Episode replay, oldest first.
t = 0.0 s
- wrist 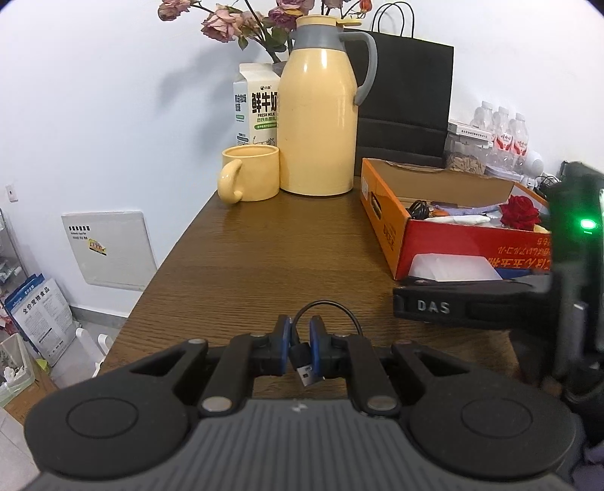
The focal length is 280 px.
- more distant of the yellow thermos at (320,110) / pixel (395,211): The yellow thermos at (320,110)
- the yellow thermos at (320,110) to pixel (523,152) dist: 0.616 metres
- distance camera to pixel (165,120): 0.634 metres
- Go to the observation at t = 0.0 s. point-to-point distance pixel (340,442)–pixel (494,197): 0.560 metres
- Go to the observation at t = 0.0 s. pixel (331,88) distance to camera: 0.374 metres
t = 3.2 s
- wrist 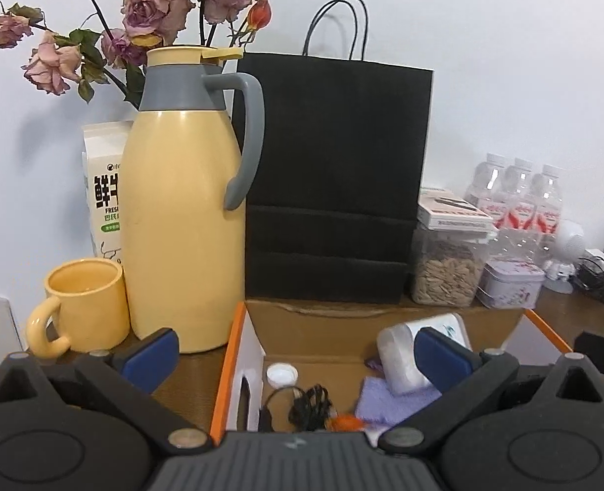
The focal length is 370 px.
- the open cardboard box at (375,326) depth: 0.369 metres
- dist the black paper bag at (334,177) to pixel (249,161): 0.178 metres
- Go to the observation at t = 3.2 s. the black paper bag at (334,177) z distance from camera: 0.465 metres
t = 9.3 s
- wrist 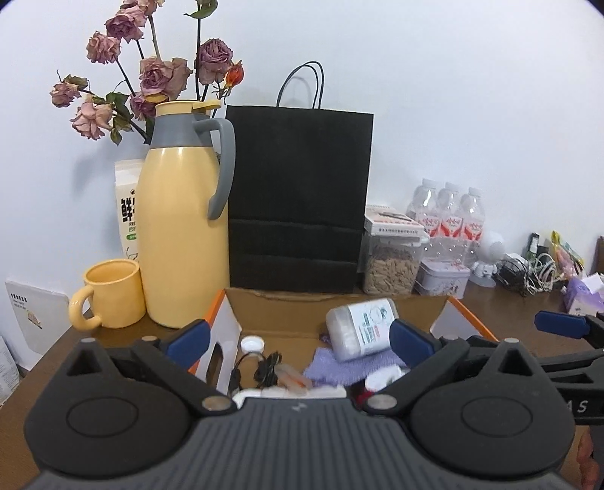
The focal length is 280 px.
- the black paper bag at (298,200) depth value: 0.470 metres
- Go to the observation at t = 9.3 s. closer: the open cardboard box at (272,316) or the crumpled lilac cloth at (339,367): The crumpled lilac cloth
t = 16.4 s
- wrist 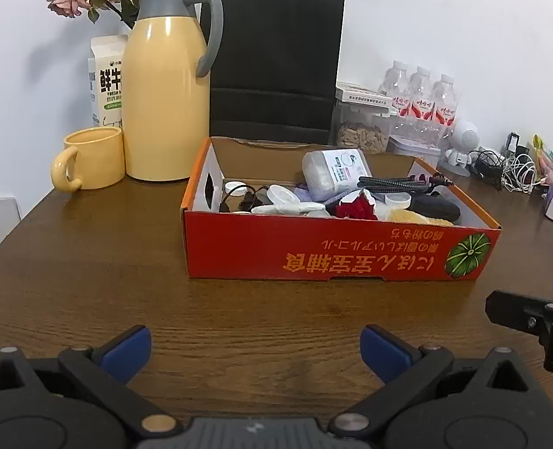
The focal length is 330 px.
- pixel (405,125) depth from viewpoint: 0.662 metres
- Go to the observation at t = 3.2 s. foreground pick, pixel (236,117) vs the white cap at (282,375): The white cap at (282,375)
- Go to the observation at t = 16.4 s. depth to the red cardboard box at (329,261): 0.290 metres
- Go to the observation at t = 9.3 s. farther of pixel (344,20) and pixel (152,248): Pixel (344,20)
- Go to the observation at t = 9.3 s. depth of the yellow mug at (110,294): 0.324 metres
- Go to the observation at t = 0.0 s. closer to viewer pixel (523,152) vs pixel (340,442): Pixel (340,442)
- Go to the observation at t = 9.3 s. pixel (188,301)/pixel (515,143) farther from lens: Pixel (515,143)
